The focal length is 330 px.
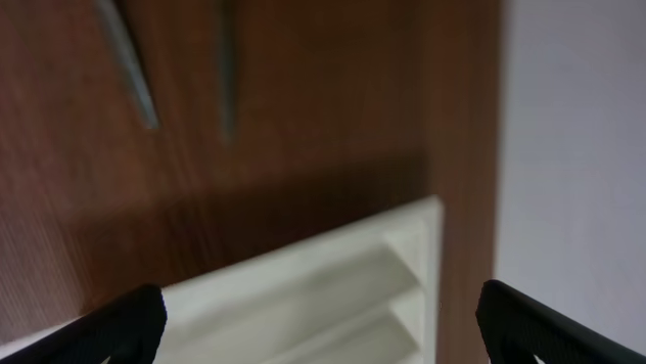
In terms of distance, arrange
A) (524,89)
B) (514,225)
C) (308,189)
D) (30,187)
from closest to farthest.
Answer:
(30,187) < (308,189) < (524,89) < (514,225)

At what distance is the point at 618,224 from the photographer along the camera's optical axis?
14.03 inches

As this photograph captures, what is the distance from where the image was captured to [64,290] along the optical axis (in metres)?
0.218

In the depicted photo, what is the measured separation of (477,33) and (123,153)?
0.371m

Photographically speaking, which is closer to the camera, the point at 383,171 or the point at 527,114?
the point at 383,171

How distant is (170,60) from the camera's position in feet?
0.729

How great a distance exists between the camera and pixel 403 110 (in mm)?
336

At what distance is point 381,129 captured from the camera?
327mm

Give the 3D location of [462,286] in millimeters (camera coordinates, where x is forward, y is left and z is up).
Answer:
(458, -194, -146)

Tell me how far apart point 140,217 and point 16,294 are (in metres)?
0.082

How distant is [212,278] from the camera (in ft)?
0.847

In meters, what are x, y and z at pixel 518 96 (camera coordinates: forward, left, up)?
(0.405, -0.241, 0.105)

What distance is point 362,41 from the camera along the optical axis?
0.295m

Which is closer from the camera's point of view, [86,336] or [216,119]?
[86,336]

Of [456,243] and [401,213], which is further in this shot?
[456,243]

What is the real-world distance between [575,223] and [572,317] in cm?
13.1

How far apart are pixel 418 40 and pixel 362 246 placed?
0.216m

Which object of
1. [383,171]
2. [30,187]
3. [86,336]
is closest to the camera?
[86,336]

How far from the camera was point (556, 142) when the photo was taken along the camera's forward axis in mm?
384

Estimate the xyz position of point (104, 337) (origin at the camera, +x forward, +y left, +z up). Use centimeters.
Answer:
(7.0, 4.7, -3.3)

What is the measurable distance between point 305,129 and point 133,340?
0.222m

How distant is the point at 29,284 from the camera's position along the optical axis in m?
0.208

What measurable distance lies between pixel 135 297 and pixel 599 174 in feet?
1.465
